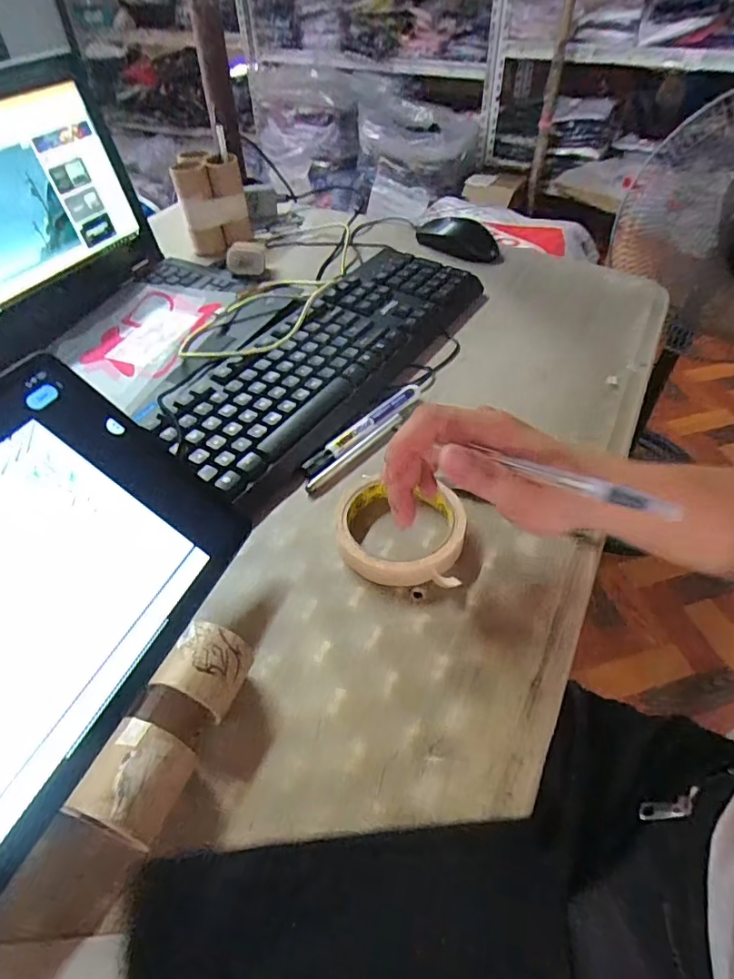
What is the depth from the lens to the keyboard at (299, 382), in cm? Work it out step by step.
Opposite edges: (199, 479), (445, 264)
True span across the line of sight ~ 32.4 cm
Span in the image = sqrt((445 - 199)**2 + (479 - 264)**2) = 327 px
Focal length ~ 540 px
Depth = focal length * true span / span in the image = 540 * 32.4 / 327 = 53.5 cm
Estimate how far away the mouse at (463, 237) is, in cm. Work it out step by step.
Opposite edges: (415, 229), (501, 257)
True span across the line of sight ~ 12.1 cm
Span in the image = sqrt((501 - 415)**2 + (257 - 229)**2) = 90 px
Depth = focal length * true span / span in the image = 540 * 12.1 / 90 = 72.6 cm
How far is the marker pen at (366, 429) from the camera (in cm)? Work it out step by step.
Opposite edges: (304, 473), (419, 385)
True span across the line of sight ~ 12.7 cm
Span in the image = sqrt((419 - 304)**2 + (473 - 385)**2) = 145 px
Depth = focal length * true span / span in the image = 540 * 12.7 / 145 = 47.3 cm
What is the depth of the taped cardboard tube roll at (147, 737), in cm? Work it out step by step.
Opposite edges: (221, 626), (106, 829)
True span across the line of sight ~ 12.1 cm
Span in the image = sqrt((221 - 106)**2 + (829 - 626)**2) = 233 px
Depth = focal length * true span / span in the image = 540 * 12.1 / 233 = 28.0 cm
